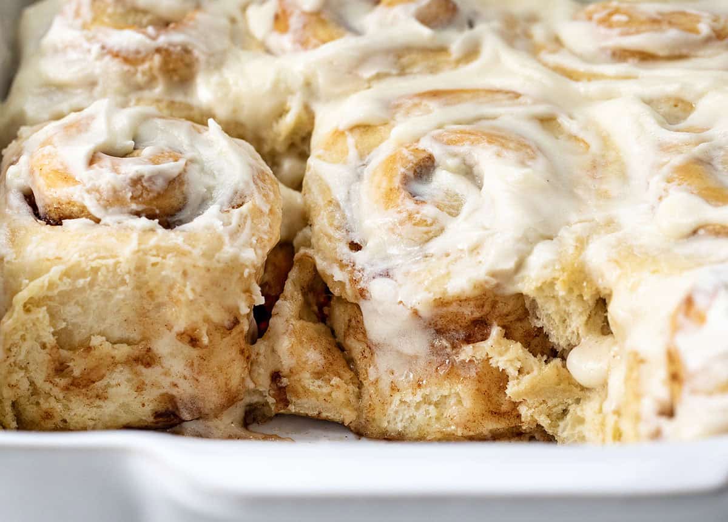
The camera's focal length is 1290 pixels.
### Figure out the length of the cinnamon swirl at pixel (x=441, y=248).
3.5 inches

